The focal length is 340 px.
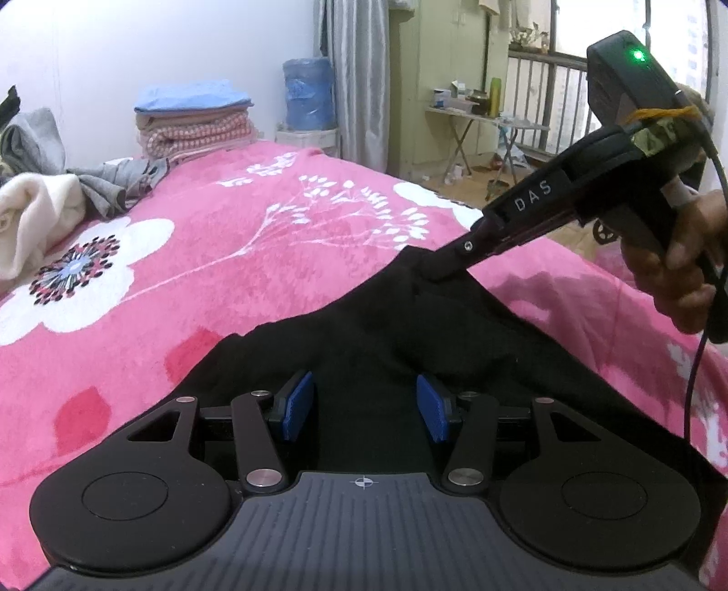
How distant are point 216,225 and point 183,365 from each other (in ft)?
0.62

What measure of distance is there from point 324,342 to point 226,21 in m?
1.71

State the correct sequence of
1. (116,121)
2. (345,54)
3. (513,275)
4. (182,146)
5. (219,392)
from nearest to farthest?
(219,392), (513,275), (182,146), (116,121), (345,54)

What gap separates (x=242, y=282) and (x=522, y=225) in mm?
196

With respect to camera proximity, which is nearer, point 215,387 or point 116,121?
point 215,387

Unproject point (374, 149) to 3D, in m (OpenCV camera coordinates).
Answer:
(0.049, -0.758, 1.602)

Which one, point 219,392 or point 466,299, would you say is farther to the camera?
point 466,299

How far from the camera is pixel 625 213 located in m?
0.13

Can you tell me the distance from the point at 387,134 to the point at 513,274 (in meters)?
1.55

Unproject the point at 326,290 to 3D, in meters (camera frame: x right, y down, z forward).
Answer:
(-0.027, -0.007, 0.240)

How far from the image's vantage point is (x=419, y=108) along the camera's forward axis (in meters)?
1.69

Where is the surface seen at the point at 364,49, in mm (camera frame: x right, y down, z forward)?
(1, -1158, 1269)

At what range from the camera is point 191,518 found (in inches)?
1.78

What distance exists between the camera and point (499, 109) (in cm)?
157.9

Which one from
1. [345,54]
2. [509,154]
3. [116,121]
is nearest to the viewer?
[116,121]

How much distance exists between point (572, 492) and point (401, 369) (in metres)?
0.11

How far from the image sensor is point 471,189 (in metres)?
1.91

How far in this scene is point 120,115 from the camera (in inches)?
40.47

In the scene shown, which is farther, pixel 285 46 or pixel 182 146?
pixel 285 46

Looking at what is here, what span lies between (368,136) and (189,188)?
1.34m

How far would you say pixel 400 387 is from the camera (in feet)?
0.49

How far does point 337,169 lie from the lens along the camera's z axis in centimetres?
45.3

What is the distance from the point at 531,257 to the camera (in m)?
0.28
